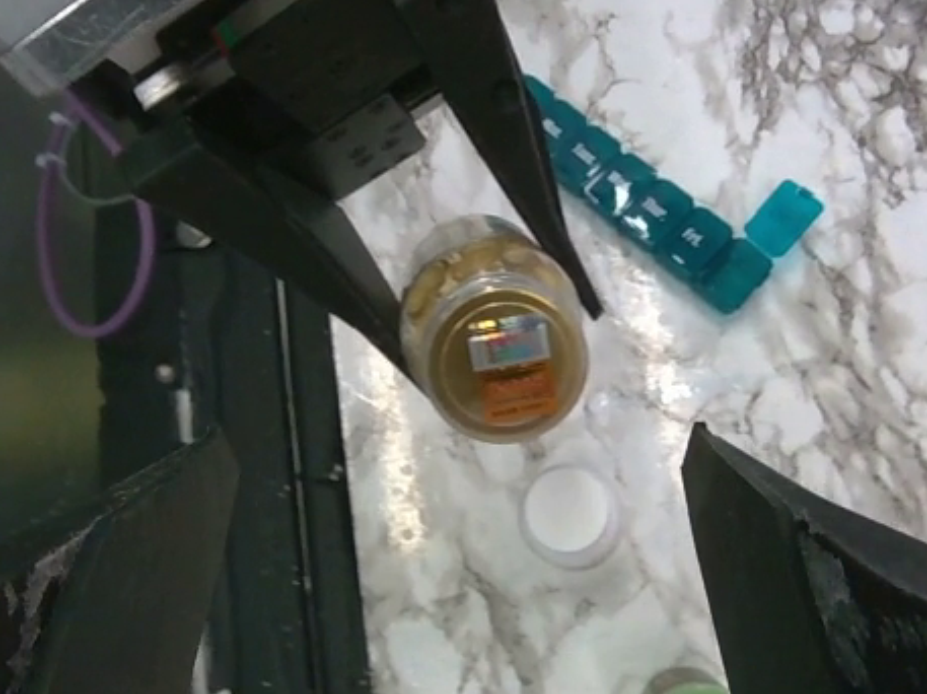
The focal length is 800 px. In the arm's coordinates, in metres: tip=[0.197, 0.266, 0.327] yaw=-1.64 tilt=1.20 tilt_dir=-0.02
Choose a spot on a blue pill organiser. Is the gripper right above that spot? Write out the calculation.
Blue pill organiser: pixel (684, 238)
Where the gripper would land: (551, 548)
Gap right in the picture ≈ 0.079 m
Gap up in the picture ≈ 0.177 m
Picture right, in the arm's axes = (cos(yaw), sin(yaw)) = (cos(-1.64), sin(-1.64)) = (-0.069, -0.998)
Picture up, in the arm's axes = (-sin(yaw), cos(yaw)) = (0.998, -0.069)
Move = gap right × picture right + gap up × picture up = 0.079 × (-0.069, -0.998) + 0.177 × (0.998, -0.069) = (0.171, -0.091) m
Target = tip + move = (0.197, 0.266) + (0.171, -0.091) = (0.368, 0.175) m
Length of the move = √(0.171² + (-0.091)²) = 0.194 m
Lined up (within 0.02 m)? 0.194 ≥ 0.02, so no
